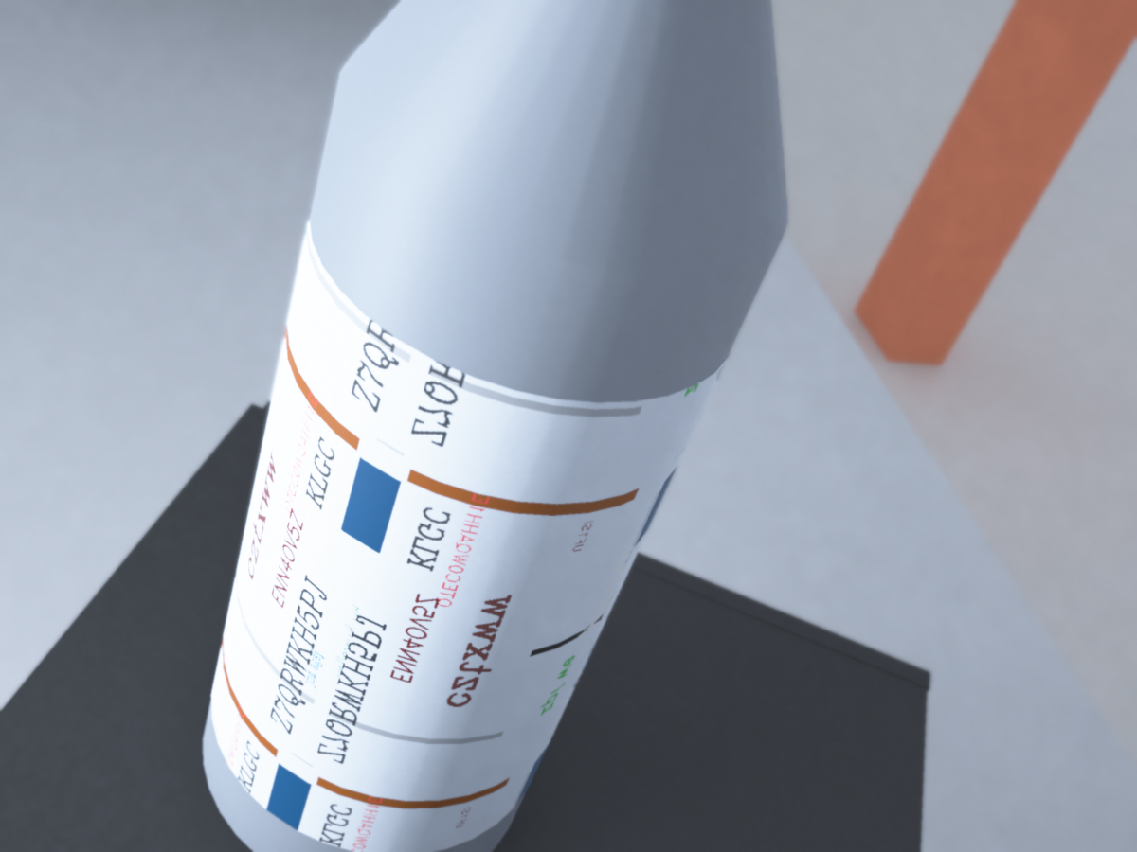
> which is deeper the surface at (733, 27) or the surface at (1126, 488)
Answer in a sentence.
The surface at (1126, 488) is further away.
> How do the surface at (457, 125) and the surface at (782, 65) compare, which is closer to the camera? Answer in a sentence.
The nearer one is the surface at (457, 125).
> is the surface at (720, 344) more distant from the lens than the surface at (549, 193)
Yes
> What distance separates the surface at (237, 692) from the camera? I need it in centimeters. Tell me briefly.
24.6 centimetres from the camera.
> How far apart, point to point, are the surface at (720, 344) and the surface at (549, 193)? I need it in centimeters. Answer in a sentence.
It comes to 4.0 centimetres.
